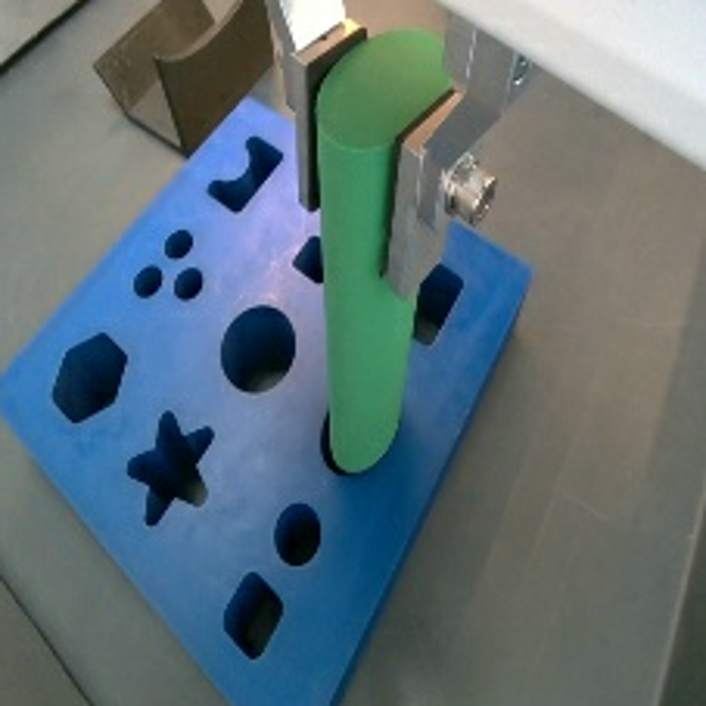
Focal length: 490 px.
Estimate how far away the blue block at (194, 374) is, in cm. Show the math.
Actual size ≈ 23.2 cm
Endpoints: (68, 297), (424, 514)
Size in pixels = √((424 - 68)² + (514 - 297)²) = 417 px
Distance from the camera = focal length × actual size / size in pixels = 490 × 23.2 / 417 = 27.3 cm
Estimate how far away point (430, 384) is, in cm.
26.0
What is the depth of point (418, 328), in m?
0.331
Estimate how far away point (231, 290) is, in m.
0.294
